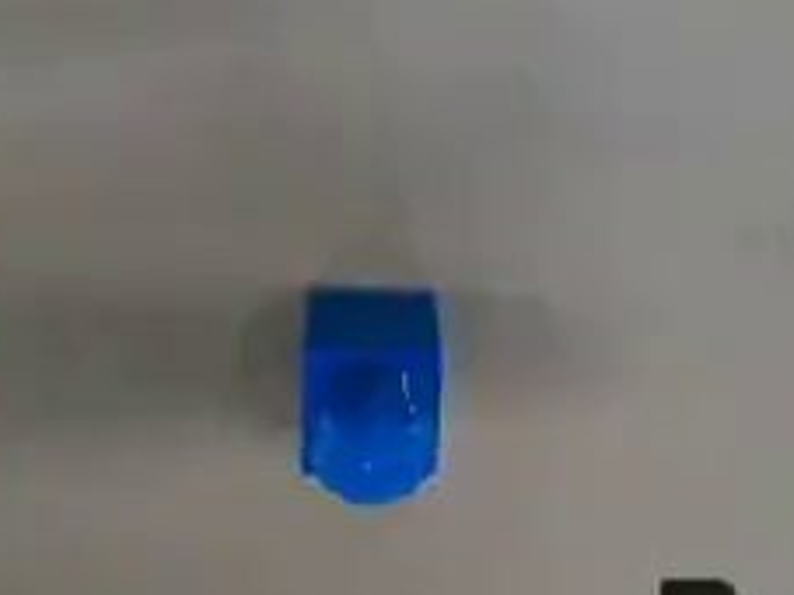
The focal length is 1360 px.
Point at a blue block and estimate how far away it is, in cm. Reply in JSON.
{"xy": [369, 337], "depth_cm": 29.9}
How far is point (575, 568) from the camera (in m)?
0.34
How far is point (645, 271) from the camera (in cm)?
32.3
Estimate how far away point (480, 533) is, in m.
0.34
